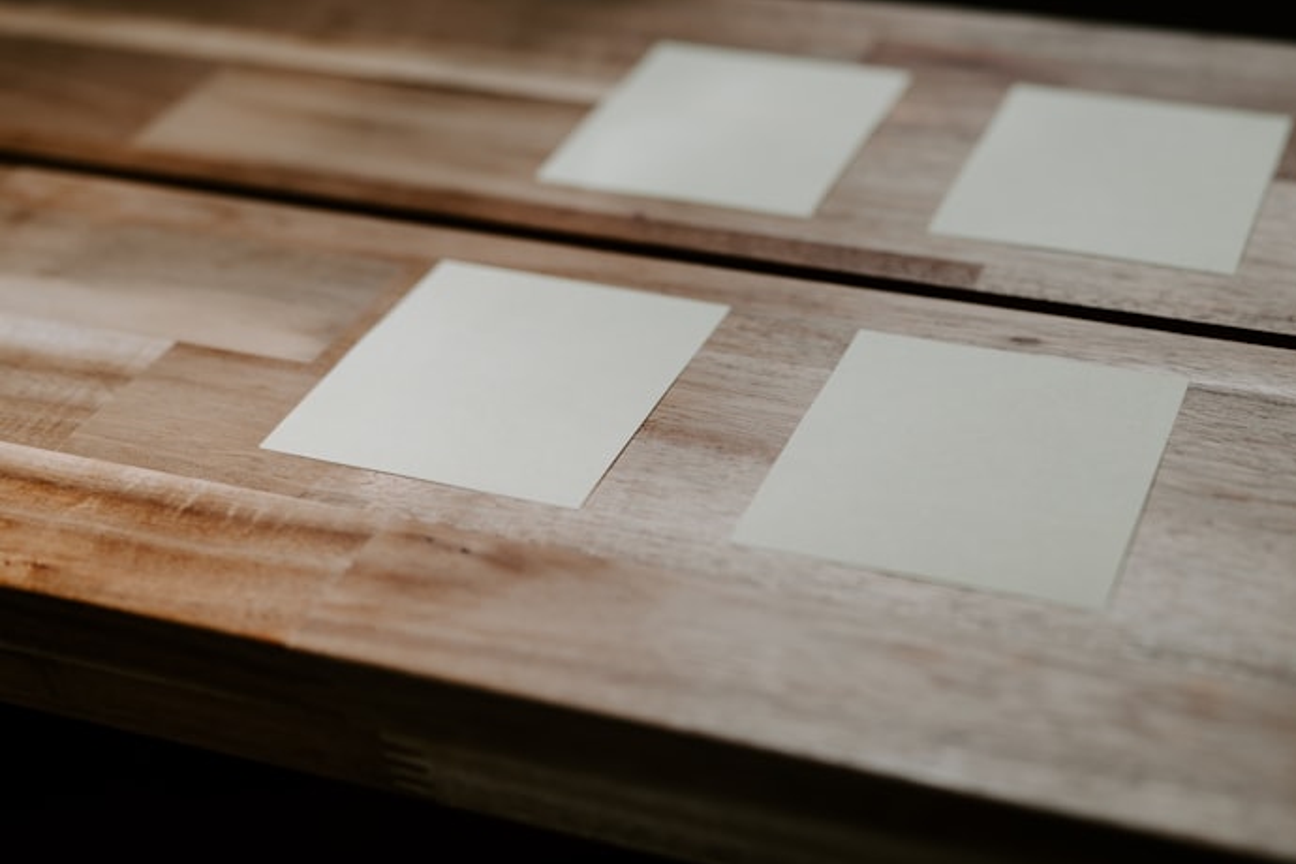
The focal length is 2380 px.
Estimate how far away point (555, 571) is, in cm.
47.0
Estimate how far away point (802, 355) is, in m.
0.521
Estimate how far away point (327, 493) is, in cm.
49.4
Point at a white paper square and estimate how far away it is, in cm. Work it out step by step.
Pixel: (502, 382)
Opposite edges: (269, 434), (716, 325)
Size in the image = √((716 − 269)² + (434 − 325)²) = 460 px
Actual size ≈ 10.1 cm
Distance from the camera = focal length × actual size ÷ size in the image = 2380 × 10.1 ÷ 460 = 52.3 cm
